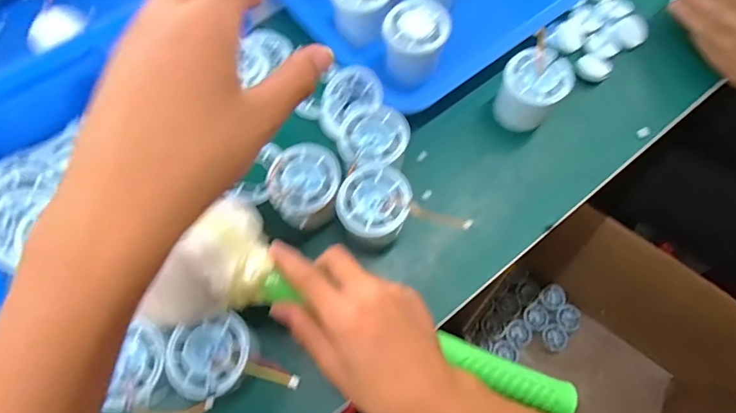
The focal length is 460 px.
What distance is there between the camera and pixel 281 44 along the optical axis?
0.46 meters

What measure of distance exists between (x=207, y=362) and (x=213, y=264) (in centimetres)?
8.1

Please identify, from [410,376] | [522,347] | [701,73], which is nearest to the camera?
[410,376]

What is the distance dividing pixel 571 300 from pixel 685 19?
0.70 metres

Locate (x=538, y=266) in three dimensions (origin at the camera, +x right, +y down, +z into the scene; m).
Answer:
(0.380, 0.134, 1.025)

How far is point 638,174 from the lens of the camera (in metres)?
0.67

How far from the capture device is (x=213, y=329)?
33.3 centimetres

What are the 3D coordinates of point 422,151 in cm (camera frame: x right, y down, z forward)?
(5.0, -5.1, 42.3)

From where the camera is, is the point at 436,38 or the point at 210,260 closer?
the point at 210,260

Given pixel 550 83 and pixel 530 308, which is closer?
pixel 550 83

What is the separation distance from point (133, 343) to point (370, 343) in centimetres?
16.9

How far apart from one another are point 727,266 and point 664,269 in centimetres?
9.4

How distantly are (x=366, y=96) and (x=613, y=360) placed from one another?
92.7 centimetres

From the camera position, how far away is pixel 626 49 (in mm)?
467

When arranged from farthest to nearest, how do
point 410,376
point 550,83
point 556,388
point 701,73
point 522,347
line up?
point 522,347 > point 701,73 > point 550,83 > point 556,388 > point 410,376

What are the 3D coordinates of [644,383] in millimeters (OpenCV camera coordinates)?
(610, 390, 1017)

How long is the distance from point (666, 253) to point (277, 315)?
642 millimetres

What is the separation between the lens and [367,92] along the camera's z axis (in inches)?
16.36

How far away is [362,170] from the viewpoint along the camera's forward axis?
14.43 inches

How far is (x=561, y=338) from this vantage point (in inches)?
40.33

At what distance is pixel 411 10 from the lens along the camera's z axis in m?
0.41

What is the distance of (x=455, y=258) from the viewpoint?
389 millimetres

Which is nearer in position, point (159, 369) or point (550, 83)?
point (159, 369)
